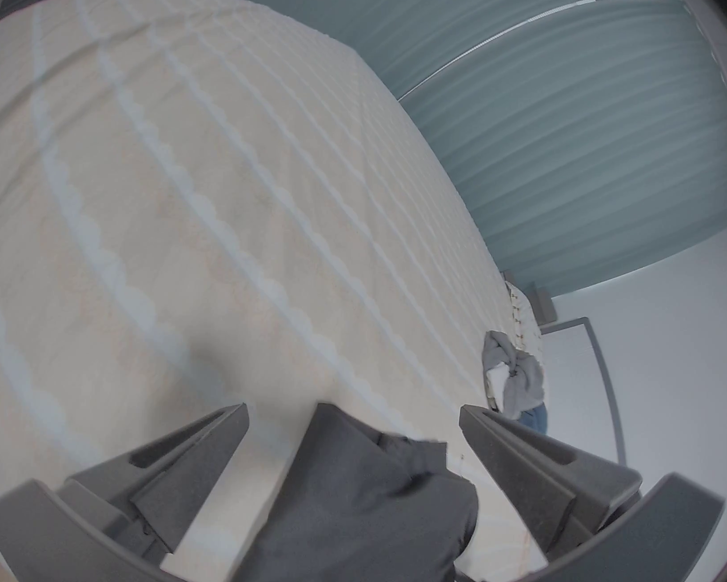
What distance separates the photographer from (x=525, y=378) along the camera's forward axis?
45.3 cm

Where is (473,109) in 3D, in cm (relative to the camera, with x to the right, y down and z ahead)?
(60.0, -97.9, 99.0)

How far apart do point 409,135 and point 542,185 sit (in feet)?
3.175

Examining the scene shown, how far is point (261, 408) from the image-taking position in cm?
13.0

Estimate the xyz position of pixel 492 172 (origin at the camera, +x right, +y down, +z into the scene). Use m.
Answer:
(0.755, -0.694, 1.169)

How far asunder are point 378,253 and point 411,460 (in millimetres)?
237

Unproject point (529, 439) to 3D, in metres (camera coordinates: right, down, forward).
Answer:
(0.052, 0.045, 0.054)

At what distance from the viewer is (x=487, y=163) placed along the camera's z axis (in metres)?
1.148

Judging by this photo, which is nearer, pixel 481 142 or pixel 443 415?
pixel 443 415

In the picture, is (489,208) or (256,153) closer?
(256,153)

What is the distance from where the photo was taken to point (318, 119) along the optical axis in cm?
29.5

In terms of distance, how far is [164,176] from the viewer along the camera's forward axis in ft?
0.398

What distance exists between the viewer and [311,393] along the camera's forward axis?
6.35 inches

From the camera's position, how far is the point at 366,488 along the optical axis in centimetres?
14.3

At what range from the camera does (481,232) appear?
56.33 inches

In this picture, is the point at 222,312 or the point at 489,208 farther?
the point at 489,208

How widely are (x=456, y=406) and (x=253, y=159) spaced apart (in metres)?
0.423

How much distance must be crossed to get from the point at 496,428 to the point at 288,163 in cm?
27.0

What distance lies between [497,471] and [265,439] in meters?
0.131

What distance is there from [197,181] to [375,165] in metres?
0.315

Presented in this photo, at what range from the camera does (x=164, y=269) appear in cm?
11.1

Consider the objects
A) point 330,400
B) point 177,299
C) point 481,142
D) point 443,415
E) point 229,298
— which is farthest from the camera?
point 481,142

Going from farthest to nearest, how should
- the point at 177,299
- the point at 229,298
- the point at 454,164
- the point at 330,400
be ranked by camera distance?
the point at 454,164 → the point at 330,400 → the point at 229,298 → the point at 177,299
